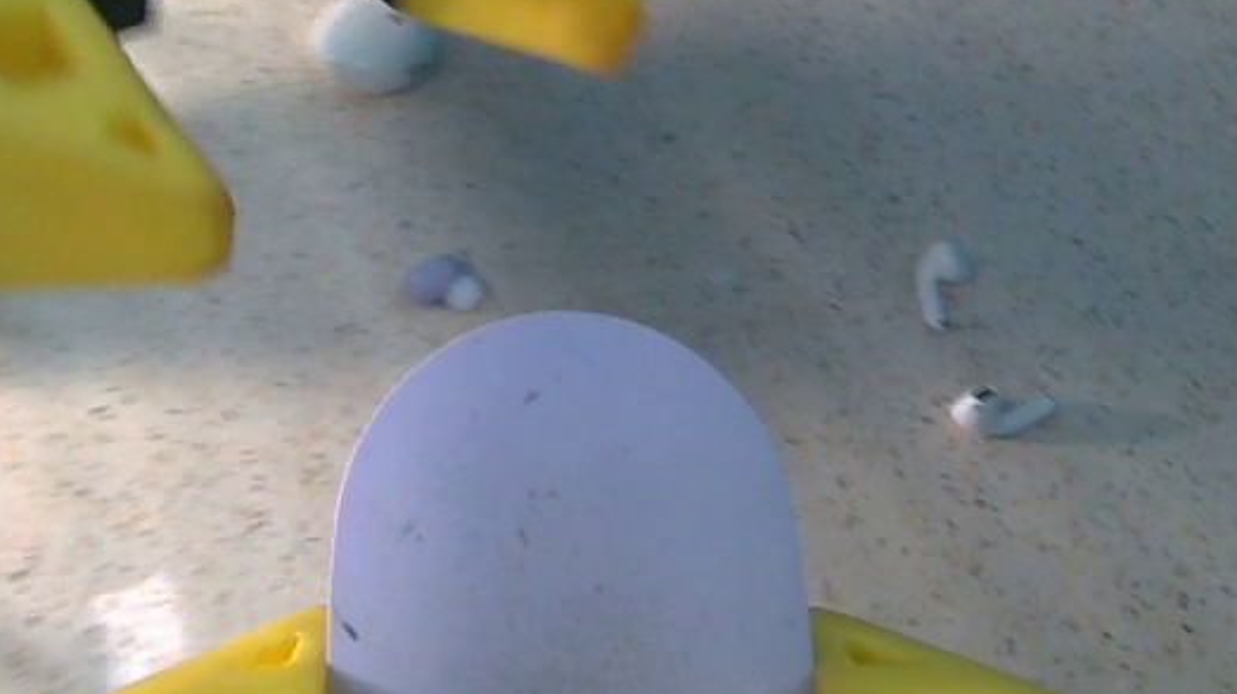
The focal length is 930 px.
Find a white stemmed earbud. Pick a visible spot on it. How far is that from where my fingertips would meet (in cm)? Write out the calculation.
Where the fingertips would meet: pixel (578, 664), depth ~ 9.3 cm
White stemmed earbud: pixel (944, 264), depth ~ 31.0 cm
Forward = object depth - fingertip depth = 31.0 - 9.3 = 21.7 cm
Right of the fingertips ~ 12.6 cm
Down from the fingertips ~ -5.3 cm
Straight-line distance = sqrt(forward**2 + right**2 + down**2) = sqrt(21.7**2 + 12.6**2 + (-5.3)**2) = 25.6 cm
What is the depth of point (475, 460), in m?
0.078
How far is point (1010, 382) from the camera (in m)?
0.297
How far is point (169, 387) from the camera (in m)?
0.321
